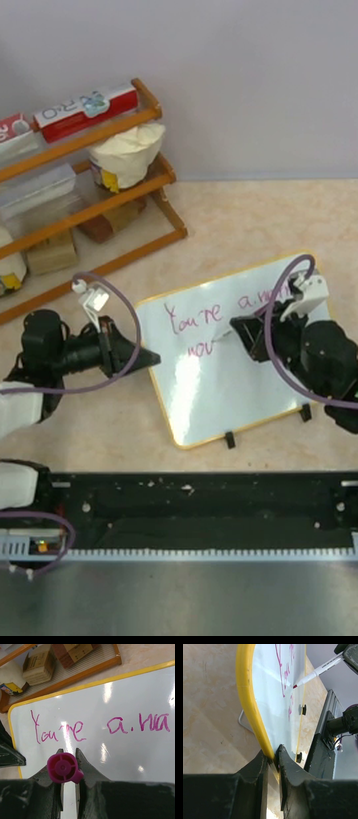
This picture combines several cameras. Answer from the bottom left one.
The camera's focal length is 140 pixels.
How wide is the magenta marker at (63, 768), so I know how far to open the claw? Tell me briefly.
Answer:
Roughly 17 mm.
